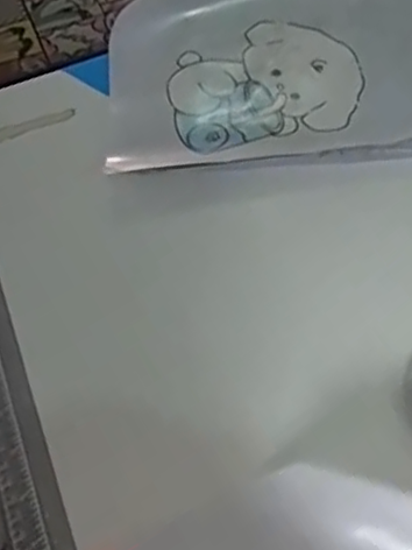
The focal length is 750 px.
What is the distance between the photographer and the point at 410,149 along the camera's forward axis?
0.480 meters

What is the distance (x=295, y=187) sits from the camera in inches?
18.84

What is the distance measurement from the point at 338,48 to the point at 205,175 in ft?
0.514

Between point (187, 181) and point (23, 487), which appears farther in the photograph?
point (187, 181)

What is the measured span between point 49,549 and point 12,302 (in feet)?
0.484

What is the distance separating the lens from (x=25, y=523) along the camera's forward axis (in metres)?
0.397

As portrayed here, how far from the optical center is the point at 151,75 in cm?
55.4

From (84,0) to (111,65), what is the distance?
0.111m

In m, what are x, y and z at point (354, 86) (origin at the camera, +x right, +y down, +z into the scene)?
(0.106, -0.134, 0.520)

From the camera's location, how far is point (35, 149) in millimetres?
524

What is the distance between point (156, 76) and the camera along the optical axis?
1.816 ft

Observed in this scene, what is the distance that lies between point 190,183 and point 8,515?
0.728 feet

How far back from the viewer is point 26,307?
459 mm

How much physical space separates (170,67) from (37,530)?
33.4 centimetres

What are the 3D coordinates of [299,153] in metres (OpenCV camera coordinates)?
(0.063, -0.082, 0.495)

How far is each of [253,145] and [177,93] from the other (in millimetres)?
82

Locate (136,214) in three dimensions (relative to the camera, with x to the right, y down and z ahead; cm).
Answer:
(-4.4, -3.9, 48.1)

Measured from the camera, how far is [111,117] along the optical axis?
1.737 feet

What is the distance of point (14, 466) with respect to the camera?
41.5 cm

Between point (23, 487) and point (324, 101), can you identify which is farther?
point (324, 101)
